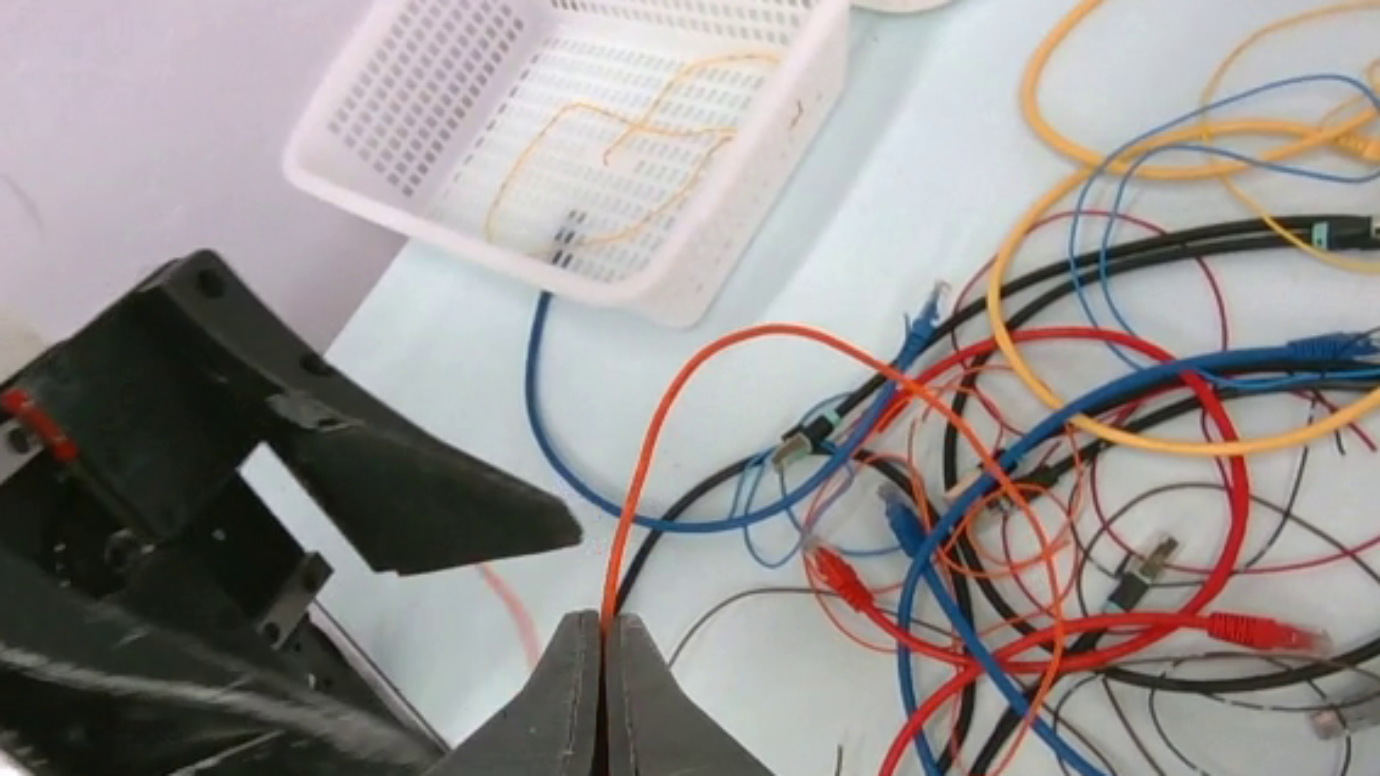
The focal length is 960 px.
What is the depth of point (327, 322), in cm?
77.4
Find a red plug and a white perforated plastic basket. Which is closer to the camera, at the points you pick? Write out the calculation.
Red plug: at (1247, 631), depth: about 38.5 cm
White perforated plastic basket: at (604, 91), depth: about 67.1 cm
Comparison: 38.5 < 67.1
Closer: red plug
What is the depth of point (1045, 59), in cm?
52.6
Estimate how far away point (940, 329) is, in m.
0.50
